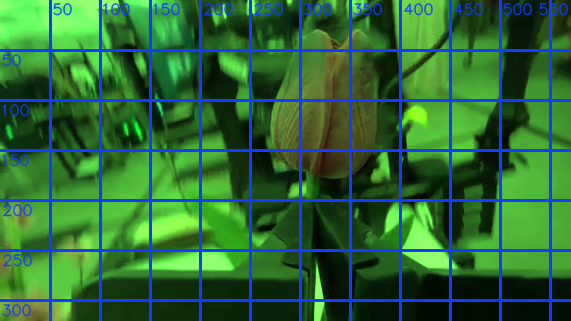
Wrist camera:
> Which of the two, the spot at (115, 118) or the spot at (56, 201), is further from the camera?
The spot at (115, 118).
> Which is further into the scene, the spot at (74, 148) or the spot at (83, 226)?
The spot at (74, 148).
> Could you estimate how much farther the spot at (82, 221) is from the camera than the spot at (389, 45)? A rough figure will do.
Around 255 cm.
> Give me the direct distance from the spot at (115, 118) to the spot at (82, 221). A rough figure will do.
Around 201 cm.
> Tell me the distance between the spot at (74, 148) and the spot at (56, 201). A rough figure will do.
Around 79 cm.
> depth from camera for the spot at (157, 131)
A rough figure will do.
Around 131 cm.
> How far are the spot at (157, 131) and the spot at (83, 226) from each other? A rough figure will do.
Around 240 cm.
